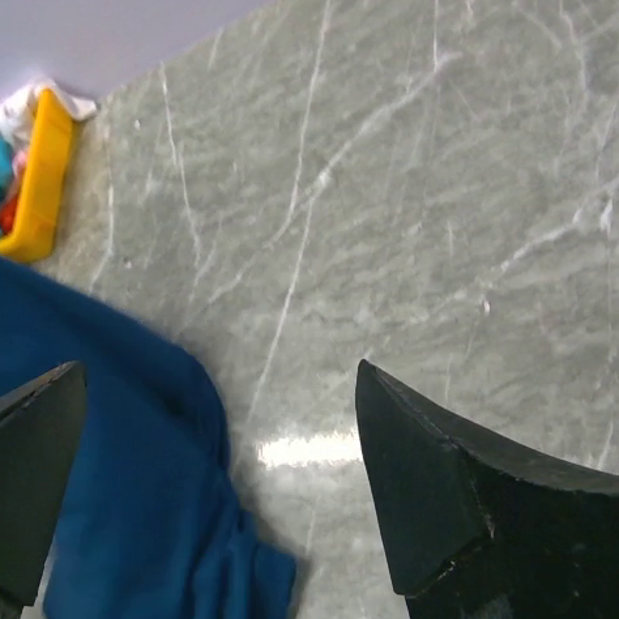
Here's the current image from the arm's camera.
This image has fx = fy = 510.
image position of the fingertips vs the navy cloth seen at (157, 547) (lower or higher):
Higher.
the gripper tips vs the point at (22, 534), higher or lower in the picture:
Higher.
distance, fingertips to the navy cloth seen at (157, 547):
252 millimeters.
